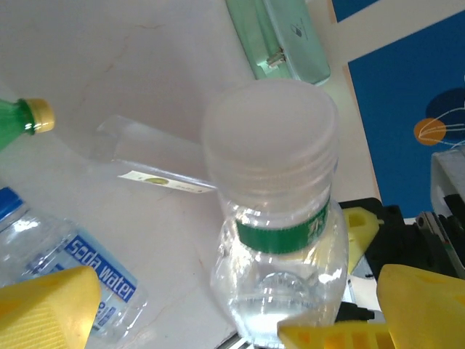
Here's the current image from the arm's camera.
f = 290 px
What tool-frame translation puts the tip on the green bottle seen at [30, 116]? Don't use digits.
eighteen centimetres left / one centimetre up / seventeen centimetres forward

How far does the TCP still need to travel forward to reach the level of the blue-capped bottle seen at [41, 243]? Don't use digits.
eleven centimetres

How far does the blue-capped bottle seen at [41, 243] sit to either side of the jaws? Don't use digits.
sixteen centimetres left

